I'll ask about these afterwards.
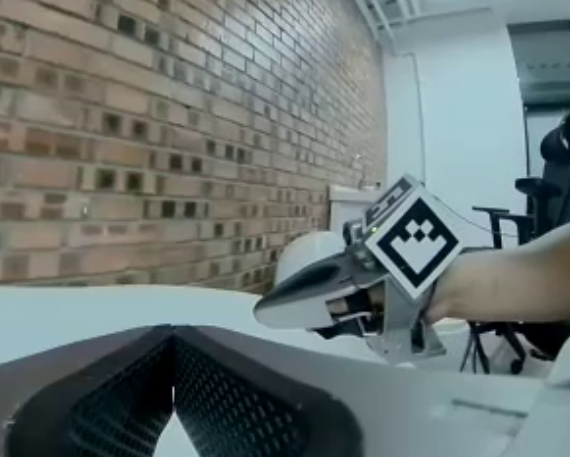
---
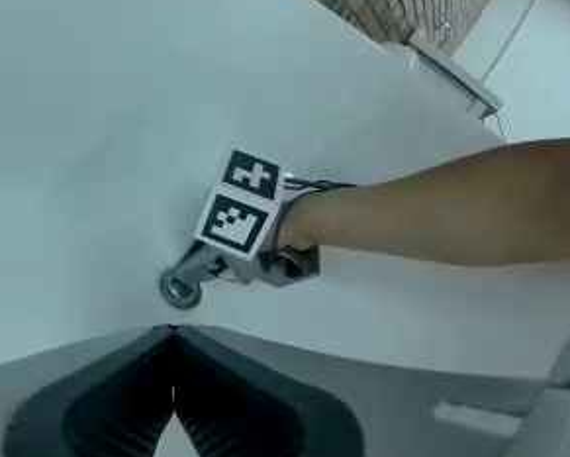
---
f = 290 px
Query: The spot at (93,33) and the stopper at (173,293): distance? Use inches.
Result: 13.8
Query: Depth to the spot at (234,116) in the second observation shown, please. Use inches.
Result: 17.7
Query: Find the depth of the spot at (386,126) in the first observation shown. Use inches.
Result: 130.0
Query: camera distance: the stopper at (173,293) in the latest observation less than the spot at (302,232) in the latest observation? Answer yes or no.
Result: no
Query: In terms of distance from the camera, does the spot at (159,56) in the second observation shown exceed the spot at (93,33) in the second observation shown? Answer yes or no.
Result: yes
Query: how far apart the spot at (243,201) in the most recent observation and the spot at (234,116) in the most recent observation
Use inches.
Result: 9.4
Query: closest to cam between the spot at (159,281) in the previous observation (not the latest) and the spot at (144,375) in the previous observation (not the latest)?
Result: spot at (144,375) in the previous observation (not the latest)
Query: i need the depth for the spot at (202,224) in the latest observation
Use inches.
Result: 11.2
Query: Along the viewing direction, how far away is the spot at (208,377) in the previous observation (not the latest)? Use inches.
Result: 3.5
